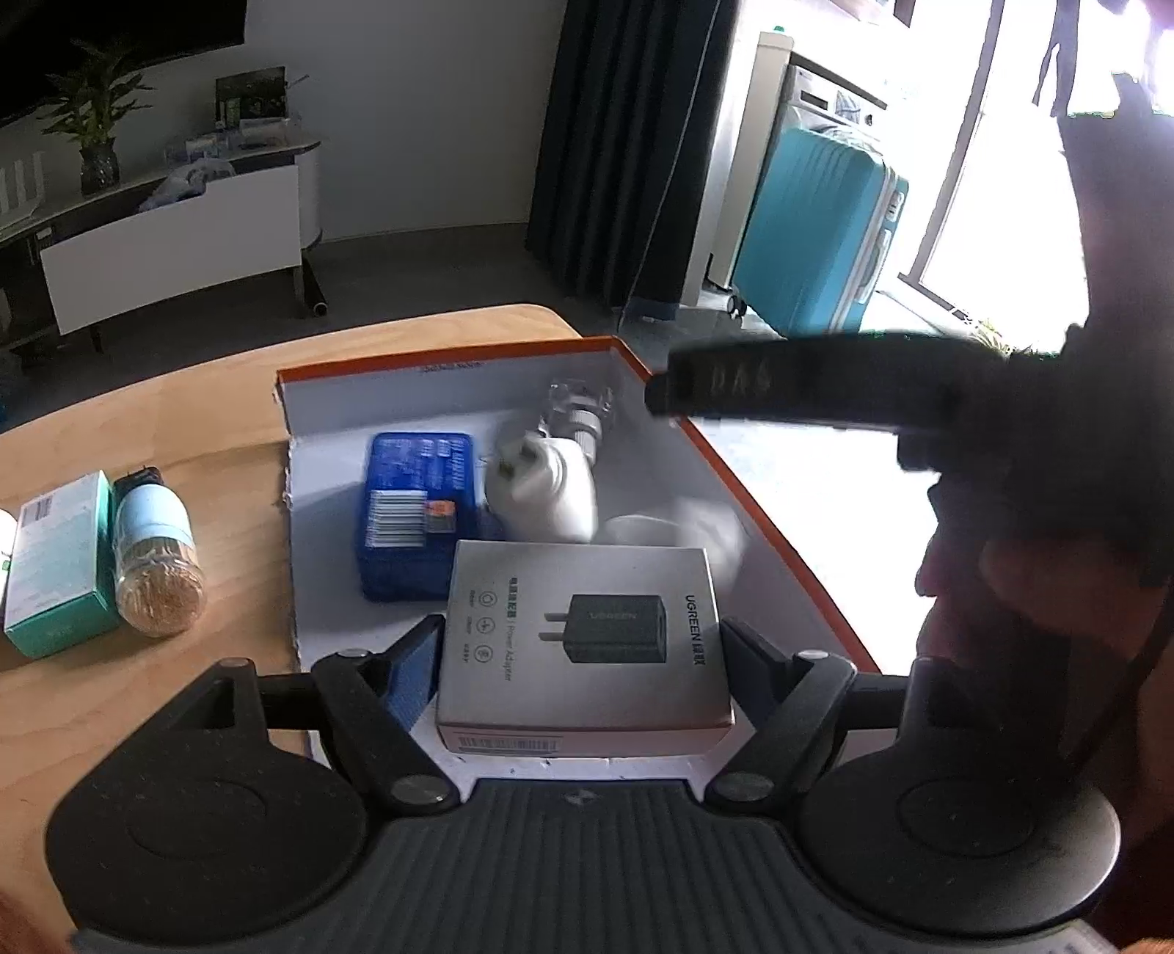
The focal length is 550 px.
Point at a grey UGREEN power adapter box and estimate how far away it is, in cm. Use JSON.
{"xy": [584, 646], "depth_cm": 13.6}
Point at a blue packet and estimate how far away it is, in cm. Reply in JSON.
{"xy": [419, 514], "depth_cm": 24.5}
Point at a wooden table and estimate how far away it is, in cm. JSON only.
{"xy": [184, 412], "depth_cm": 32.2}
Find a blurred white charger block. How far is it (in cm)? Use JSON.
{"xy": [690, 525], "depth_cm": 29.8}
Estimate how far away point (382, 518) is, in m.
0.241
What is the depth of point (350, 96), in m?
1.060
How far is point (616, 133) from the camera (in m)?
1.090
